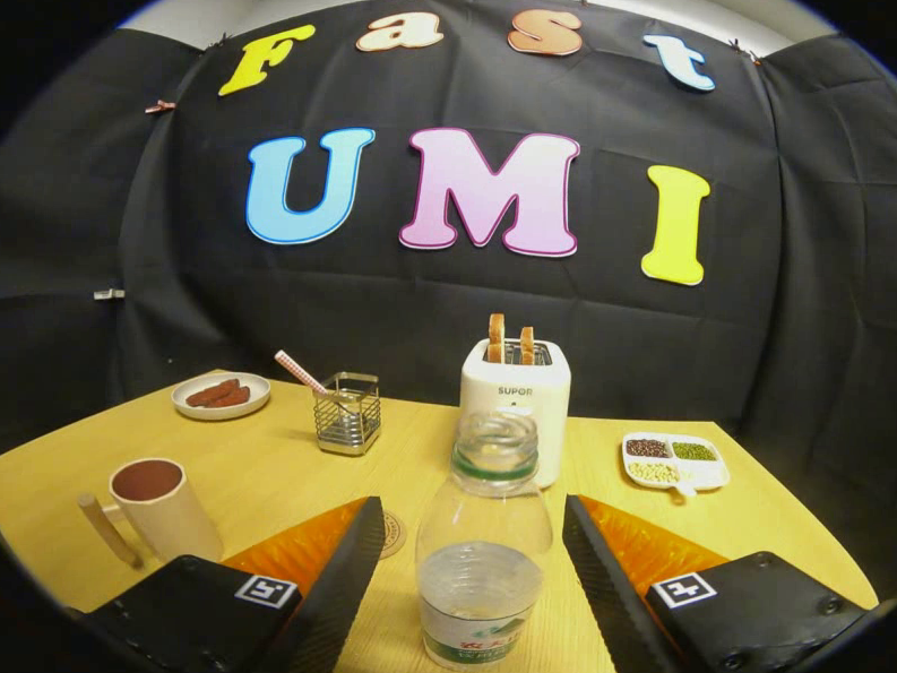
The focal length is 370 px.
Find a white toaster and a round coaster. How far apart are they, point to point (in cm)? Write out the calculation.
White toaster: at (501, 386), depth ≈ 36.1 cm
Round coaster: at (396, 531), depth ≈ 29.4 cm
Gap across the image ≈ 17.7 cm
Depth gap = 36.1 - 29.4 = 6.7 cm
Total distance = sqrt(gap across the image^2 + depth gap^2) = sqrt(17.7^2 + 6.7^2) = 18.9 cm
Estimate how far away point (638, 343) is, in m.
0.699
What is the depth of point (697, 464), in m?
0.413
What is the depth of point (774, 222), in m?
0.635
